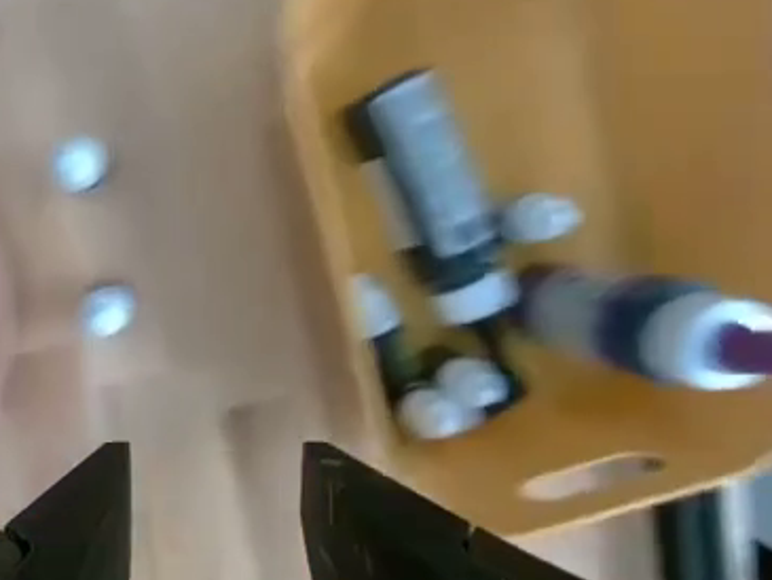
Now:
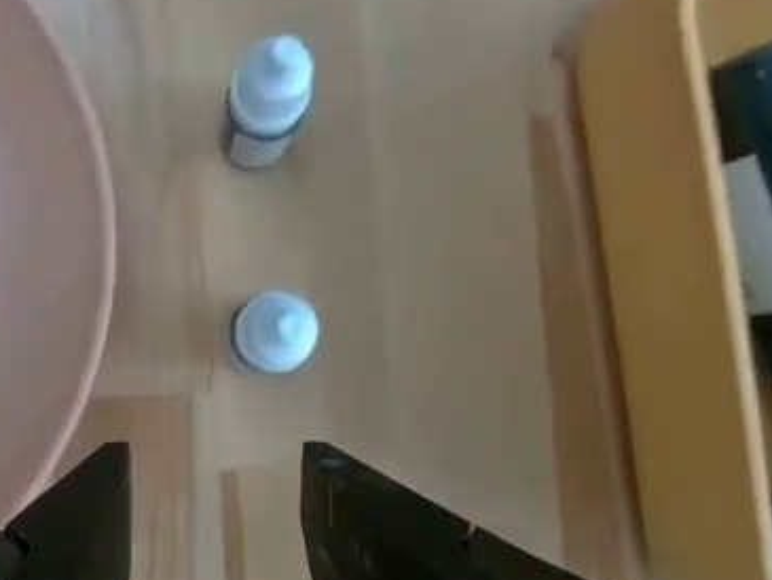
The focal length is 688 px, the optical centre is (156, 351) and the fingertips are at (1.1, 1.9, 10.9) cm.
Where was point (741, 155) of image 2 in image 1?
[372, 158]
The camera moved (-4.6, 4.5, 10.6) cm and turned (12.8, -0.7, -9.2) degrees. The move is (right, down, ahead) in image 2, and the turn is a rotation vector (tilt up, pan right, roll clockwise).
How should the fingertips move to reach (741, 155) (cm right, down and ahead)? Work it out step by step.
In image 1: (372, 158)
Lens distortion: small
Corrected for the turn = (372, 158) rotated by (-12.8, 0.7, 9.2) degrees = (390, 352)
Disparity in x = 390 - 741 = -351 px
Pixels from centre = 390 - 156 = 234 px
Depth = (focal length · move right - pixels from centre · move ahead) / disparity = (688 · (-4.6) - 234 · 10.6) / (-351) = (-3164.8 - 2480.4) / (-351) = -5645.2 / (-351) = 16.1 cm
Right of the camera ≈ 13.9 cm
Down from the camera ≈ -4.6 cm
From the fingertips = (right, down, depth) - fingertips = (13.9, -4.6, 16.1) - (1.1, 1.9, 10.9) = (12.8, -6.5, 5.2) cm
Between the fingers? no
